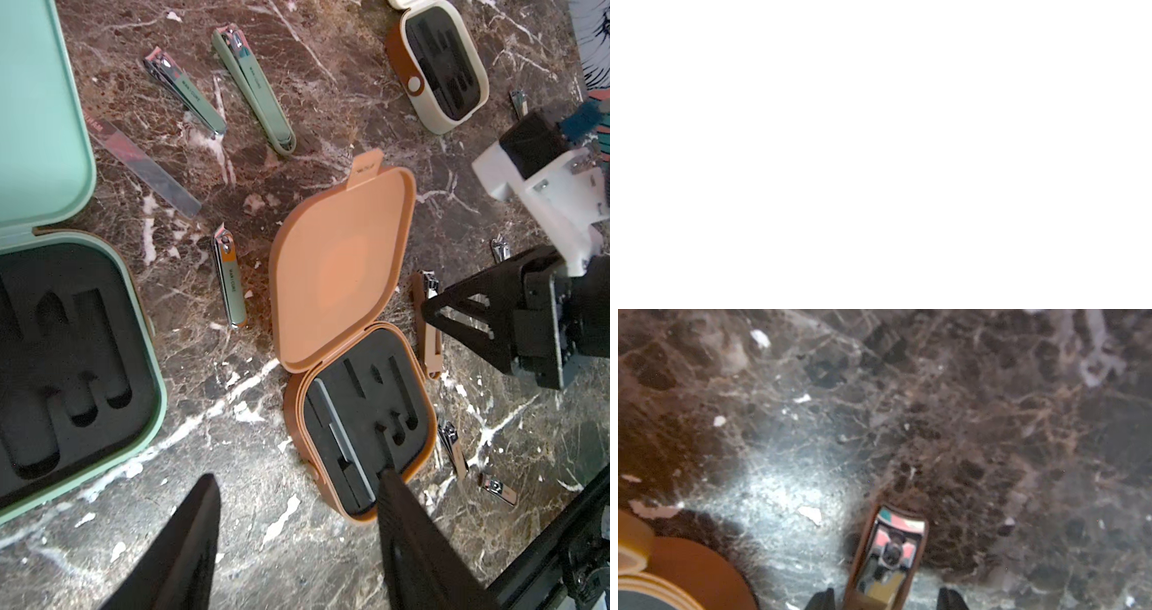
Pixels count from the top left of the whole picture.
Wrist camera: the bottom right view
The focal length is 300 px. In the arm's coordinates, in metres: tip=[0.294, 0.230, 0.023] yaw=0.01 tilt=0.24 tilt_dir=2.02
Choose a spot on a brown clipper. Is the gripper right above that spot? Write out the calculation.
Brown clipper: pixel (890, 554)
Spot straight below the gripper: (887, 594)
Gap right in the picture: about 0.001 m
Gap up in the picture: about 0.013 m
Picture right, in the arm's axes = (cos(yaw), sin(yaw)) = (cos(0.01), sin(0.01)) = (1.000, 0.010)
Picture up, in the arm's axes = (-sin(yaw), cos(yaw)) = (-0.010, 1.000)
Move = gap right * picture right + gap up * picture up = 0.001 * (1.000, 0.010) + 0.013 * (-0.010, 1.000) = (0.001, 0.013) m
New position = tip + move = (0.294, 0.230) + (0.001, 0.013) = (0.295, 0.243) m
Distance to move = sqrt(0.001^2 + 0.013^2) = 0.013 m
Lined up (within 0.02 m)? 0.013 < 0.02, so yes
